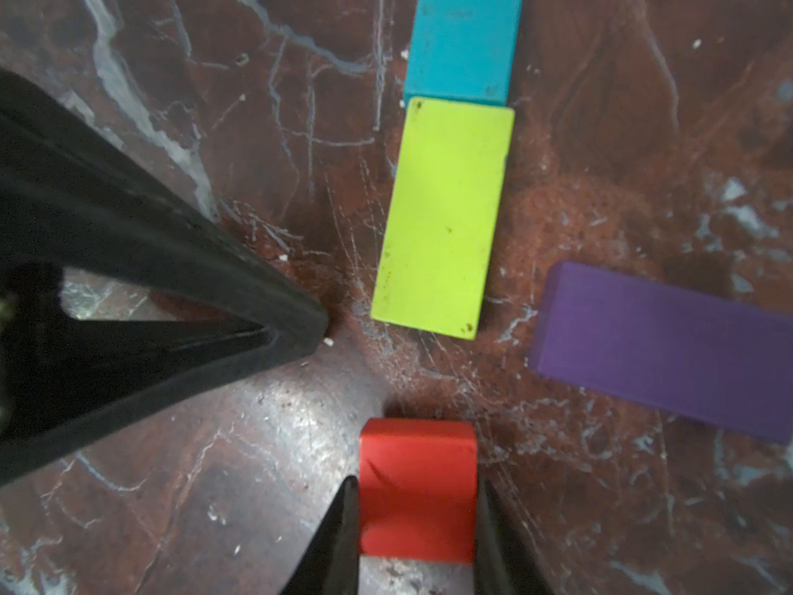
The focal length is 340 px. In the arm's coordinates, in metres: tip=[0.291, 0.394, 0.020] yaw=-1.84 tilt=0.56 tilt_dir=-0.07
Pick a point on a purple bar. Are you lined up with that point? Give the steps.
Purple bar: at (707, 358)
Going straight down, the gripper lands at: (415, 490)
Offset right in the picture ≈ 0.073 m
Offset up in the picture ≈ 0.037 m
Picture right, in the arm's axes = (cos(yaw), sin(yaw)) = (cos(-1.84), sin(-1.84)) = (-0.266, -0.964)
Picture up, in the arm's axes = (-sin(yaw), cos(yaw)) = (0.964, -0.266)
Move = offset right * picture right + offset up * picture up = 0.073 * (-0.266, -0.964) + 0.037 * (0.964, -0.266) = (0.016, -0.080) m
New position = tip + move = (0.291, 0.394) + (0.016, -0.080) = (0.307, 0.314) m
Distance to move = sqrt(0.016^2 + (-0.080)^2) = 0.082 m
Lined up (within 0.02 m)? 0.082 >= 0.02, so no
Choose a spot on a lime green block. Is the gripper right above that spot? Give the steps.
Lime green block: at (449, 178)
Going straight down, the gripper lands at: (415, 490)
Offset right in the picture ≈ 0.010 m
Offset up in the picture ≈ 0.082 m
Picture right, in the arm's axes = (cos(yaw), sin(yaw)) = (cos(-1.84), sin(-1.84)) = (-0.266, -0.964)
Picture up, in the arm's axes = (-sin(yaw), cos(yaw)) = (0.964, -0.266)
Move = offset right * picture right + offset up * picture up = 0.010 * (-0.266, -0.964) + 0.082 * (0.964, -0.266) = (0.076, -0.031) m
New position = tip + move = (0.291, 0.394) + (0.076, -0.031) = (0.367, 0.363) m
Distance to move = sqrt(0.076^2 + (-0.031)^2) = 0.082 m
Lined up (within 0.02 m)? 0.082 >= 0.02, so no
